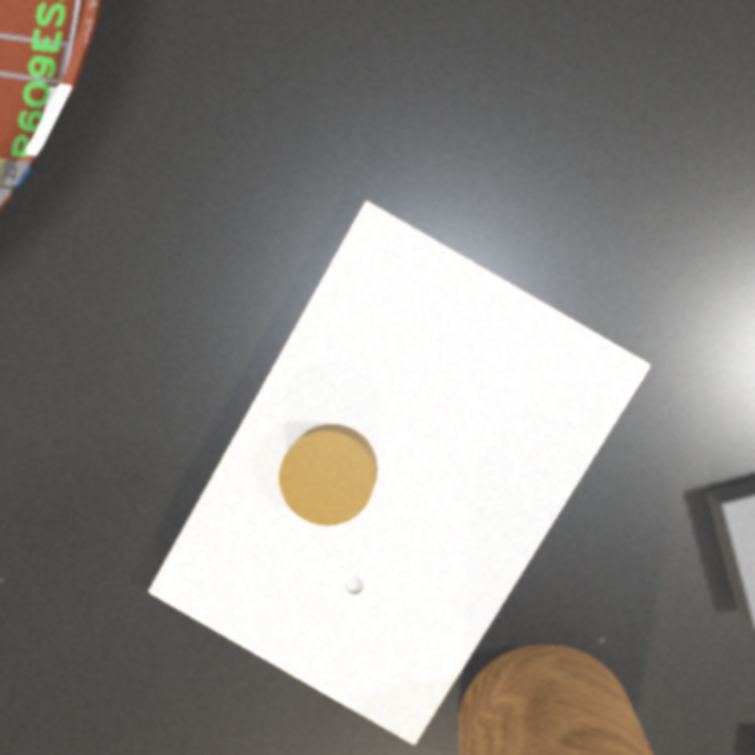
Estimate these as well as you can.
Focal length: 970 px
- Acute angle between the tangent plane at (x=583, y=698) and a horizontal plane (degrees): 90 deg
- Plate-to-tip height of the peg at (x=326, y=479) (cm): 1.6 cm
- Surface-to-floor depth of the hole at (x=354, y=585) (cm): 0.5 cm
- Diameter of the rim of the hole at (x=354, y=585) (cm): 0.6 cm
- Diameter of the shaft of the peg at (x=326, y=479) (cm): 2.7 cm
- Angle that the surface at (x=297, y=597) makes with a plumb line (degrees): 90 deg
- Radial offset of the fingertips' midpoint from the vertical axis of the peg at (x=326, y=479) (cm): 2.0 cm
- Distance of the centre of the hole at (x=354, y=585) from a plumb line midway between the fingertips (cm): 3.4 cm
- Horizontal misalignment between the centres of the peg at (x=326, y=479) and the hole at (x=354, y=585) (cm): 3.6 cm
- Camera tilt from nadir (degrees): 7 deg
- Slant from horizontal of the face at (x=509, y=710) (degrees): 90 deg
